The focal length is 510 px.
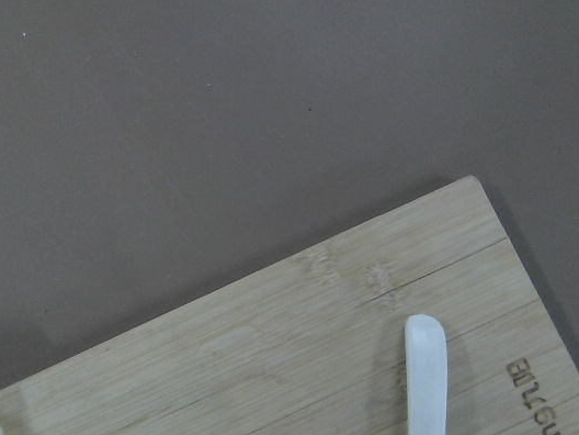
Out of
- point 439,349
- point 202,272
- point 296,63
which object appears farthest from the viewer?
point 296,63

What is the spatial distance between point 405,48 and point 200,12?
11.1 cm

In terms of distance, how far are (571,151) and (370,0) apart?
0.427ft

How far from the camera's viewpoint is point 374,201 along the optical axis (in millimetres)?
260

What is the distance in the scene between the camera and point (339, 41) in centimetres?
27.4

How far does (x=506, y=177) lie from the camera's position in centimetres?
26.4

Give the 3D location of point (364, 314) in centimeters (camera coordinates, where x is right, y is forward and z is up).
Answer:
(3.5, 23.6, -4.5)

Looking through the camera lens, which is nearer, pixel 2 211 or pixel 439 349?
pixel 439 349

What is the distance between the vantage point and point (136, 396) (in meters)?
0.227

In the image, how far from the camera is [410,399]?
0.218m

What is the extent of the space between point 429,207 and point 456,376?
0.258ft

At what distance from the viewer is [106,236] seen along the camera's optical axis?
0.254 metres

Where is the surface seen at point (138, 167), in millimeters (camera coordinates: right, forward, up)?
(-78, 261, 26)

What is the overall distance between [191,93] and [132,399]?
15.4 centimetres

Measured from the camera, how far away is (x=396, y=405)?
0.230 meters

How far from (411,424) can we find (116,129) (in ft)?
0.658

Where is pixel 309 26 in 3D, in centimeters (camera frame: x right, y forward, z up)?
(1.1, 27.6, 10.1)

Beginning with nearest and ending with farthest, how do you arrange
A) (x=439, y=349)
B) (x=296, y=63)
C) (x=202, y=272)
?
(x=439, y=349) < (x=202, y=272) < (x=296, y=63)

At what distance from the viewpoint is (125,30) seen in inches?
10.77

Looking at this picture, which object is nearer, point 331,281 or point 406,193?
point 331,281

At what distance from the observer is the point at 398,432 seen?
0.228m

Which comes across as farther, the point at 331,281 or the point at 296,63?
the point at 296,63

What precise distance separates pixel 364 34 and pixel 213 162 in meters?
0.105
